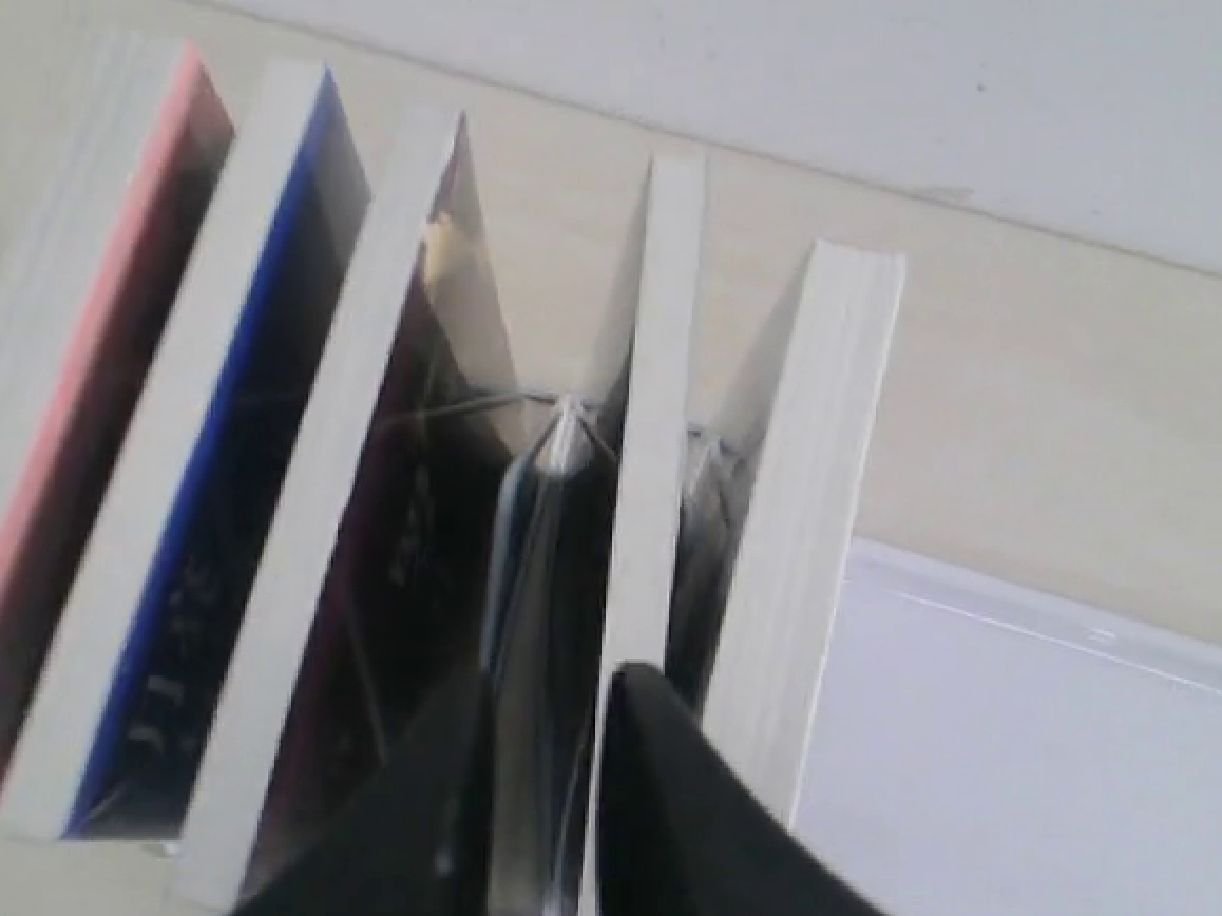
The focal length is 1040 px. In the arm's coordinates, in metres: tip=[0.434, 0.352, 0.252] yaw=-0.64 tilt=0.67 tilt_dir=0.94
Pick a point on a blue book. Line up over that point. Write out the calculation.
Blue book: pixel (226, 456)
Going straight down, the gripper lands at: (543, 782)
Offset right in the image ≈ -0.060 m
Offset up in the image ≈ 0.052 m
Image right, in the arm's axes = (cos(yaw), sin(yaw)) = (cos(-0.64), sin(-0.64)) = (0.802, -0.597)
Image up, in the arm's axes = (-sin(yaw), cos(yaw)) = (0.597, 0.802)
Move = offset right * image right + offset up * image up = -0.060 * (0.802, -0.597) + 0.052 * (0.597, 0.802) = (-0.017, 0.078) m
New position = tip + move = (0.434, 0.352) + (-0.017, 0.078) = (0.417, 0.430) m
Length of the move = sqrt((-0.017)^2 + 0.078^2) = 0.080 m
Lined up to begin with (within 0.02 m)? 0.080 >= 0.02, so no
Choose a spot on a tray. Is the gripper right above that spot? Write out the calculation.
Tray: pixel (1026, 781)
Going straight down, the gripper lands at: (543, 782)
Offset right in the image ≈ 0.167 m
Offset up in the image ≈ 0.003 m
Image right, in the arm's axes = (cos(yaw), sin(yaw)) = (cos(-0.64), sin(-0.64)) = (0.802, -0.597)
Image up, in the arm's axes = (-sin(yaw), cos(yaw)) = (0.597, 0.802)
Move = offset right * image right + offset up * image up = 0.167 * (0.802, -0.597) + 0.003 * (0.597, 0.802) = (0.136, -0.097) m
New position = tip + move = (0.434, 0.352) + (0.136, -0.097) = (0.570, 0.255) m
Length of the move = sqrt(0.136^2 + (-0.097)^2) = 0.167 m
Lined up (within 0.02 m)? 0.167 >= 0.02, so no
